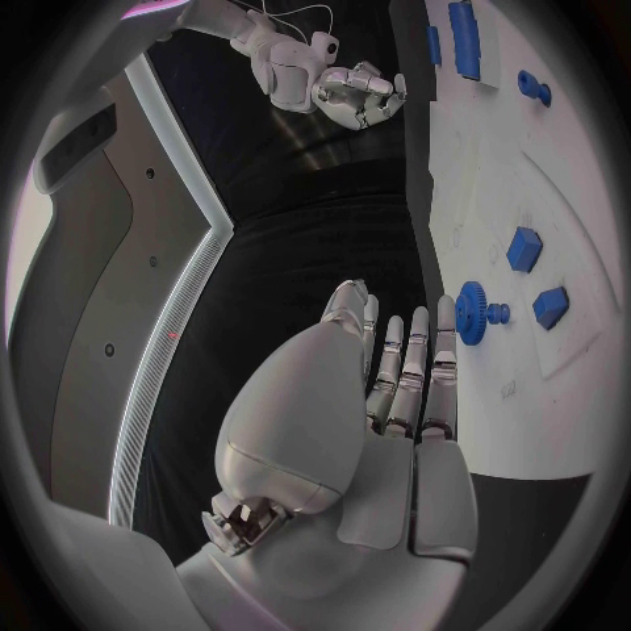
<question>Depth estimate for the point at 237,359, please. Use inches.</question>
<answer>31.6 inches</answer>
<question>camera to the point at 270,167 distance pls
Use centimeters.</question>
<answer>104.7 centimeters</answer>
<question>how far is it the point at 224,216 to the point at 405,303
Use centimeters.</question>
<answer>157.7 centimeters</answer>
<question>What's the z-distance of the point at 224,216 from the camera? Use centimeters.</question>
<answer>139.5 centimeters</answer>
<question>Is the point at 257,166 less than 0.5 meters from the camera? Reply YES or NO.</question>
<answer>NO</answer>
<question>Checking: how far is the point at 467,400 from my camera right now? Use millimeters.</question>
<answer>159 millimeters</answer>
